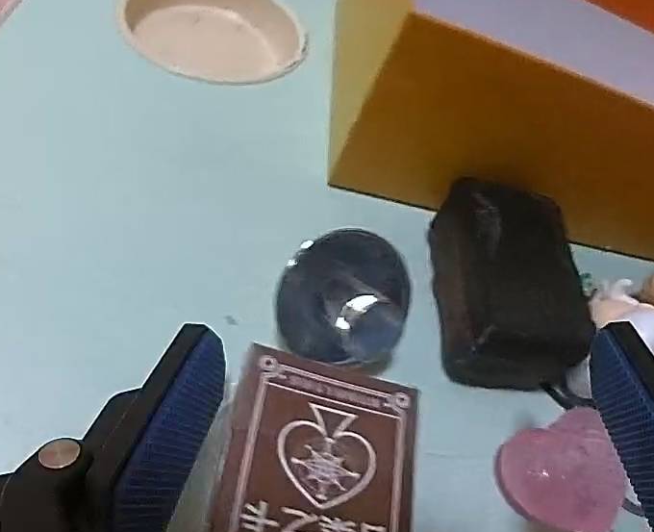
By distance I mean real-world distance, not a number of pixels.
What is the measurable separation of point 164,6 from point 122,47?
4.7 centimetres

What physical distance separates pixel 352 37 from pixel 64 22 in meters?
0.109

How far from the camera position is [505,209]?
6.50 inches

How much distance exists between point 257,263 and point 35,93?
0.093 meters

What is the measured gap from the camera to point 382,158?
0.579ft

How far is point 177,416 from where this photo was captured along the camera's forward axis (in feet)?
0.313

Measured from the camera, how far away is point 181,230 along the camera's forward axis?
161 millimetres

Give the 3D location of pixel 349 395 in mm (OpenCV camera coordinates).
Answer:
(4, 27, 121)

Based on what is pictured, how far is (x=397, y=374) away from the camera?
0.156m

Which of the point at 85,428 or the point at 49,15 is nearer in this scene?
the point at 85,428

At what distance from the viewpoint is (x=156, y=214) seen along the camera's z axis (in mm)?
161

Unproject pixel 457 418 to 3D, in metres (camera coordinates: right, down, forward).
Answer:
(0.034, 0.042, 0.153)

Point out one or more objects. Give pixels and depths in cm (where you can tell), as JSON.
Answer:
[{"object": "glass dome", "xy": [343, 296]}, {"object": "pink heart", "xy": [567, 469], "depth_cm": 14.2}, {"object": "black pouch", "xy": [505, 282], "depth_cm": 15.0}, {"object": "brown card box", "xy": [317, 474], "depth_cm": 10.8}, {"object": "mint table", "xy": [24, 215], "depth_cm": 14.6}, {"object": "orange box", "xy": [563, 138], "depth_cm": 16.4}]

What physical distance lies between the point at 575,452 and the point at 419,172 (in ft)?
0.315

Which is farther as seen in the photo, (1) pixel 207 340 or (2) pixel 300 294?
(2) pixel 300 294

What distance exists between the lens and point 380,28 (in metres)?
0.161

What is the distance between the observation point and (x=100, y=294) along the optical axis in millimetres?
142
